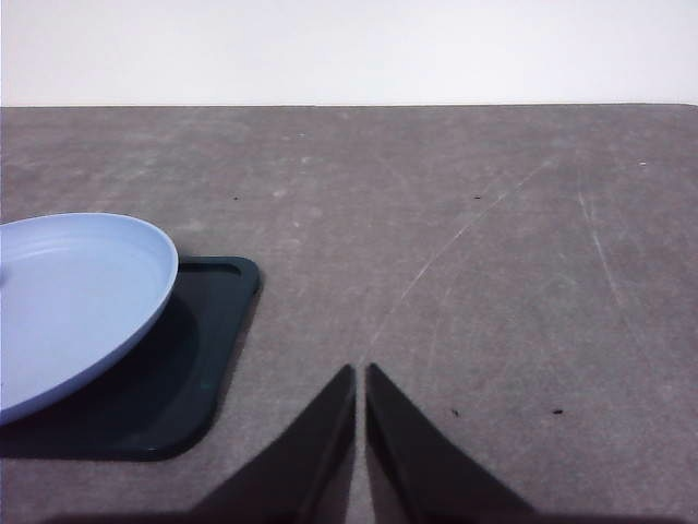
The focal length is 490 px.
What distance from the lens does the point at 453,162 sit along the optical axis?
0.532 meters

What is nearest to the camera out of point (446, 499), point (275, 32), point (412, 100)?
point (446, 499)

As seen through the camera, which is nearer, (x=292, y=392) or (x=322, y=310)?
(x=292, y=392)

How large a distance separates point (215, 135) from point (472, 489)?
59.5cm

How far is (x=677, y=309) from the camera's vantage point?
1.065 feet

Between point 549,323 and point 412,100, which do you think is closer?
point 549,323

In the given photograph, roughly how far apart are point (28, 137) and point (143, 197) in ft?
0.850

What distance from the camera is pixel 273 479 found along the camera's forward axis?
2.86 inches

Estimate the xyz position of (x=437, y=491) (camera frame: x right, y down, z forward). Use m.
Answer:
(0.011, 0.032, 0.070)

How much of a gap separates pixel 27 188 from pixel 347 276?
0.350 metres

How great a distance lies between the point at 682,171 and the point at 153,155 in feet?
1.843

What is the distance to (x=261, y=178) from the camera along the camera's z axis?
500 millimetres

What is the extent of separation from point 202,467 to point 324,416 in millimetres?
167

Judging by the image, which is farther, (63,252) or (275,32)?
(275,32)

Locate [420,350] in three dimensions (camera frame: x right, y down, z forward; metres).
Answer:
(0.037, 0.054, 0.294)

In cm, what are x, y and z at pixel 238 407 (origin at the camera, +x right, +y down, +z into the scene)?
(-6.3, 7.7, 26.1)

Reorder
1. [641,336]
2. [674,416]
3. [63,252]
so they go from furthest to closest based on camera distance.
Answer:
1. [63,252]
2. [641,336]
3. [674,416]

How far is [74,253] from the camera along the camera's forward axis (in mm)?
362

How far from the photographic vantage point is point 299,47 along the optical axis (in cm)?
66.3

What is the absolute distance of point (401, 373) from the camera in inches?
11.00

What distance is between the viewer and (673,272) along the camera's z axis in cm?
35.9

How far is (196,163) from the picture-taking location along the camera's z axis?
53.4cm

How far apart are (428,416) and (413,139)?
15.98 inches
